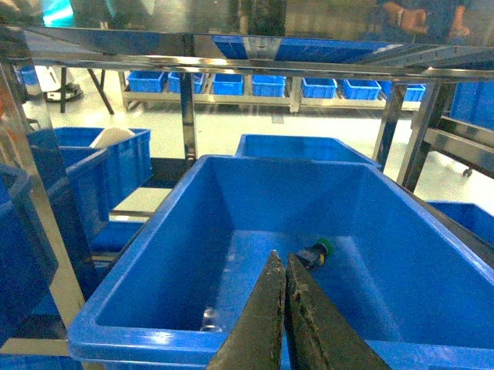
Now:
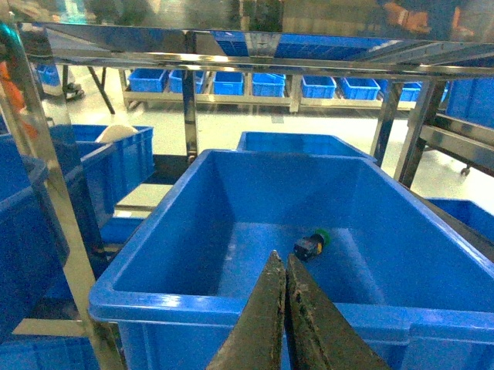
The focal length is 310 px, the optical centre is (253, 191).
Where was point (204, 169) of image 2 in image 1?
[202, 176]
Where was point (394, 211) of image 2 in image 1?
[401, 223]
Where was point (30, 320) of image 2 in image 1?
[16, 340]
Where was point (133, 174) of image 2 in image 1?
[129, 179]
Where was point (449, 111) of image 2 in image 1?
[454, 113]
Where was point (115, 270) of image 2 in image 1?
[100, 298]
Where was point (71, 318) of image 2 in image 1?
[59, 337]
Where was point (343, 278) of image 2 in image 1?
[346, 291]
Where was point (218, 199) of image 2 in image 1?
[216, 206]
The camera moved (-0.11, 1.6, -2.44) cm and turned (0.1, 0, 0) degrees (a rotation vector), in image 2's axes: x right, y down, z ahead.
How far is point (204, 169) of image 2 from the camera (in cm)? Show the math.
Match in image 1: (202, 176)
Lens distortion: small
Without the rotation = (202, 176) rotated by (-0.1, 0, 0) degrees = (202, 177)
Disparity in y = 177 - 169 = 8 px, too small to triangulate
Estimated depth ≈ 58.7 cm
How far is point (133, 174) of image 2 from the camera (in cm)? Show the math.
Match in image 1: (129, 179)
Lens distortion: small
Without the rotation = (129, 179) rotated by (-0.1, 0, 0) degrees = (129, 180)
Disparity in y = 180 - 174 = 6 px, too small to triangulate
Estimated depth ≈ 91.9 cm
